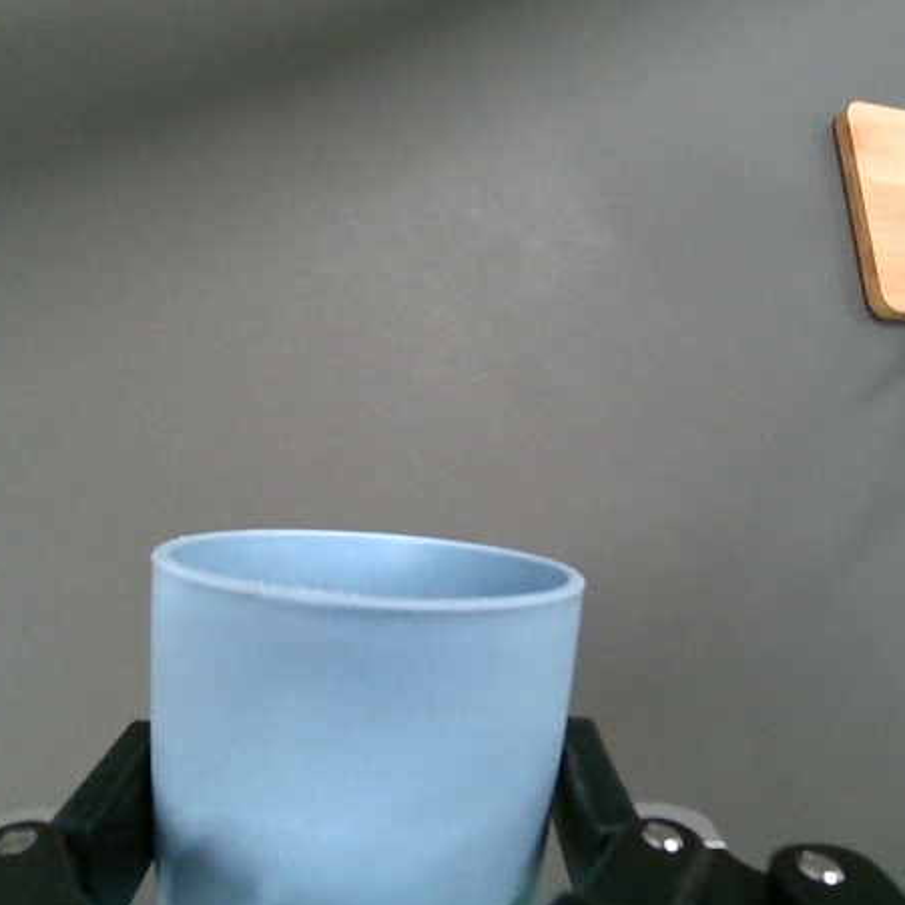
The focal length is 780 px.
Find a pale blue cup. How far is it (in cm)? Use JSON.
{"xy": [362, 691], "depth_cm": 10.4}
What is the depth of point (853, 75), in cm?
56.5
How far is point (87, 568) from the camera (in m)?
0.358
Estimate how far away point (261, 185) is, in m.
0.424
